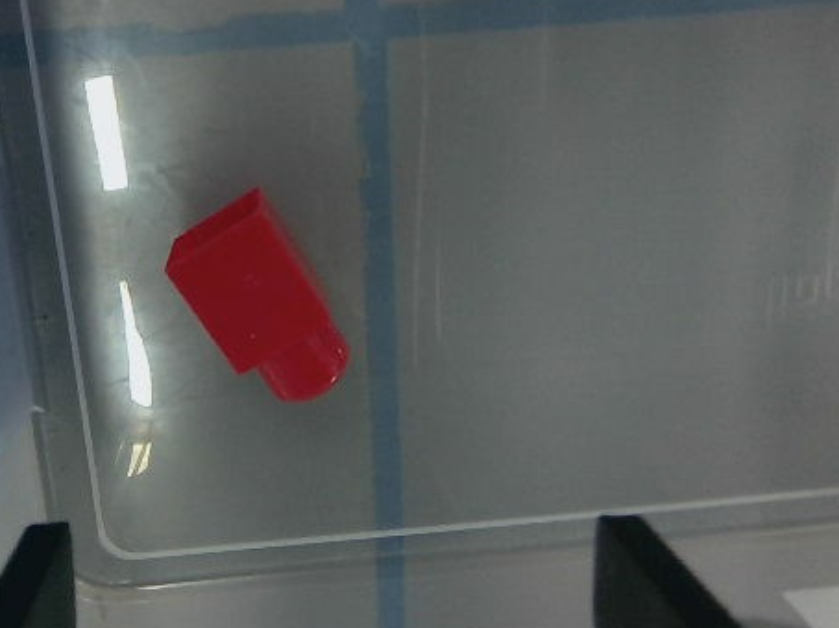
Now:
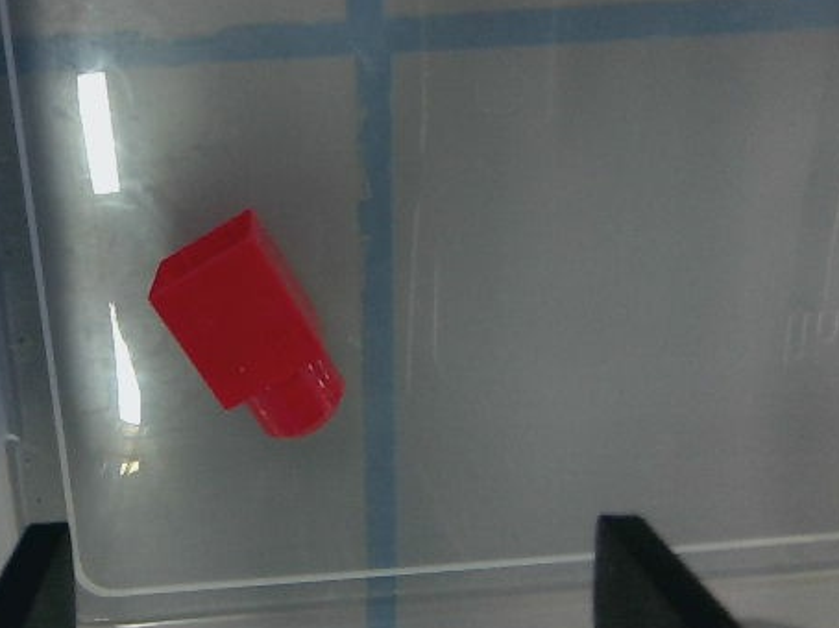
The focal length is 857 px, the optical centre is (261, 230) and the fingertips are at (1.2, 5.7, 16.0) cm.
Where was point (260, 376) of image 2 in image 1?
[269, 342]
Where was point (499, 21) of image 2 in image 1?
[491, 6]
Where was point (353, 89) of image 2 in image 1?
[352, 74]
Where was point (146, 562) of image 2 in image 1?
[165, 526]
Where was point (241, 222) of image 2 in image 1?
[249, 199]
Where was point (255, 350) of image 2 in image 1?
[265, 316]
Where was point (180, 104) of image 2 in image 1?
[190, 90]
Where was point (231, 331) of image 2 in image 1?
[243, 299]
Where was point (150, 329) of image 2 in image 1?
[166, 303]
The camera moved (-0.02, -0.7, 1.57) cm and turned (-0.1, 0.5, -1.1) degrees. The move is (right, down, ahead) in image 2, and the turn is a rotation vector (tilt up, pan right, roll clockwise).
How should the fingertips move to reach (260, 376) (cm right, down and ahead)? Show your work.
In image 1: (269, 342)
Lens distortion: small
With the camera's turn undone = (269, 342) rotated by (0.1, -0.5, 1.1) degrees = (259, 341)
Shift in y = 341 - 376 = -35 px
Pixels from centre = 341 - 230 = 111 px
Depth = (focal length * move down - pixels from centre * move ahead) / shift = (857 * (-0.7) - 111 * 1.57) / (-35) = (-599.9 - 174.27) / (-35) = -774.17 / (-35) = 22.1 cm
Right of the camera = (x - centre x) * depth / focal length = (260 - 261) * 22.1 / 857 = 0.0 cm
Down from the camera = (y - centre y) * depth / focal length = (376 - 230) * 22.1 / 857 = 3.8 cm
From the fingertips = (right, down, depth) - fingertips = (0.0, 3.8, 22.1) - (1.2, 5.7, 16.0) = (-1.2, -1.9, 6.1) cm
Between the fingers? no
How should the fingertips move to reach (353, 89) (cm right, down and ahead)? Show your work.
In image 1: (352, 74)
Lens distortion: small
With the camera's turn undone = (352, 74) rotated by (0.1, -0.5, 1.1) degrees = (347, 74)
Shift in y = 74 - 89 = -15 px
Pixels from centre = 74 - 230 = -156 px
Depth = (focal length * move down - pixels from centre * move ahead) / shift = (857 * (-0.7) - (-156) * 1.57) / (-15) = (-599.9 - (-244.92)) / (-15) = -354.98 / (-15) = 23.7 cm
Right of the camera = (x - centre x) * depth / focal length = (353 - 261) * 23.7 / 857 = 2.5 cm
Down from the camera = (y - centre y) * depth / focal length = (89 - 230) * 23.7 / 857 = -3.9 cm
From the fingertips = (right, down, depth) - fingertips = (2.5, -3.9, 23.7) - (1.2, 5.7, 16.0) = (1.3, -9.6, 7.7) cm
Between the fingers? no
